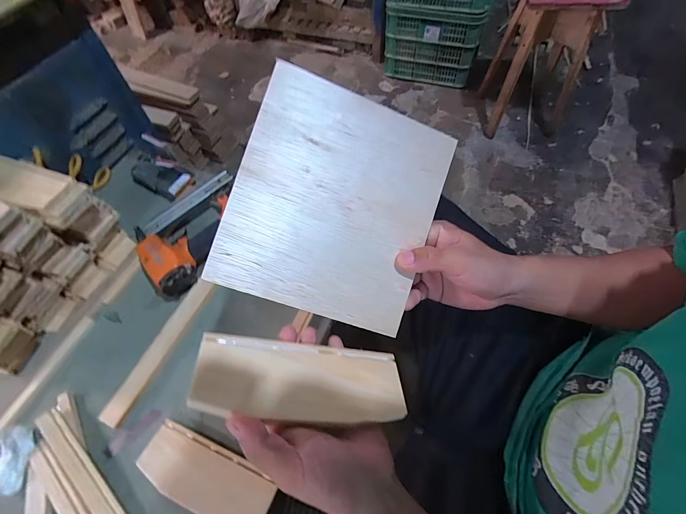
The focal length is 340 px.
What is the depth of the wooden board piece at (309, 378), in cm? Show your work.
Endpoints: (193, 373), (404, 395)
Physical size: about 18.3 cm
Size in the image = sqrt((404 - 193)^2 + (395 - 373)^2) = 212 px
Depth = focal length * physical size / size in the image = 340 * 18.3 / 212 = 29.3 cm
